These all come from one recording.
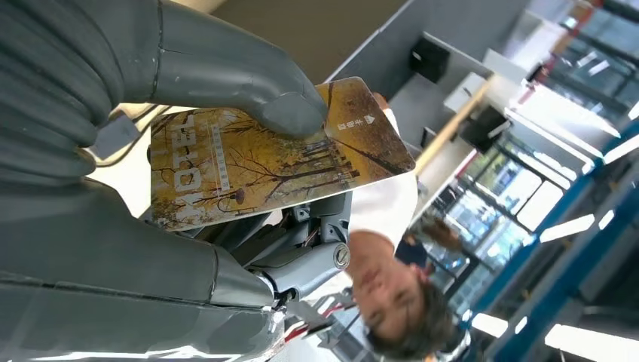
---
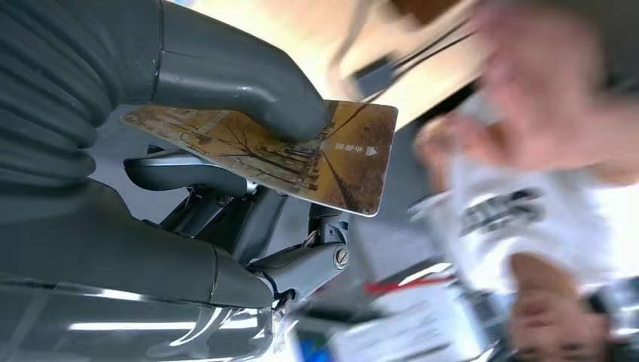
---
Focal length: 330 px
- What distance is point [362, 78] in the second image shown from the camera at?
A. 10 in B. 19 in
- B
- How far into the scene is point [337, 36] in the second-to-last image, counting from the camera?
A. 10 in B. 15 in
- B
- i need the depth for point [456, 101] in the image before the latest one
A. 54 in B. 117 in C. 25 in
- B
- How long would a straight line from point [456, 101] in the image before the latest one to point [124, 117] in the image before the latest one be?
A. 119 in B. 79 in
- A
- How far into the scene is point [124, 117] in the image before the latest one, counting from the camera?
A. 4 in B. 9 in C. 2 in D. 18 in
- D
